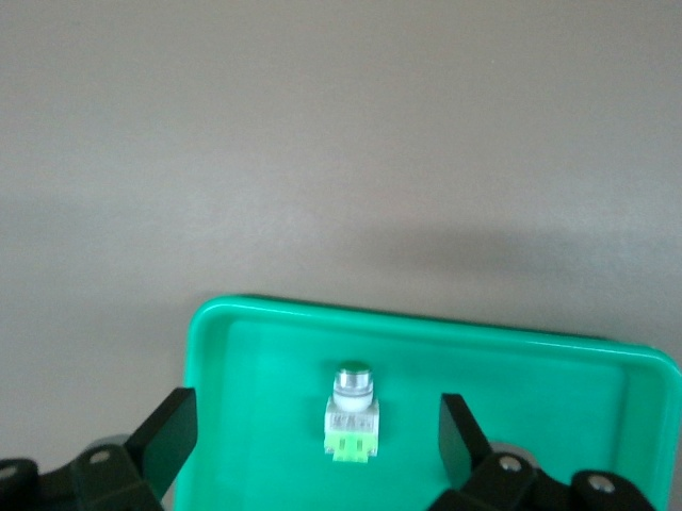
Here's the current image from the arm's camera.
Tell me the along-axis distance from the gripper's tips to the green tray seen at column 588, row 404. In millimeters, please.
About 129 millimeters

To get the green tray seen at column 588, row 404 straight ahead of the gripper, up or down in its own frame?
Down

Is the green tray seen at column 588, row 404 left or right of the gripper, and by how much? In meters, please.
0.188 meters right

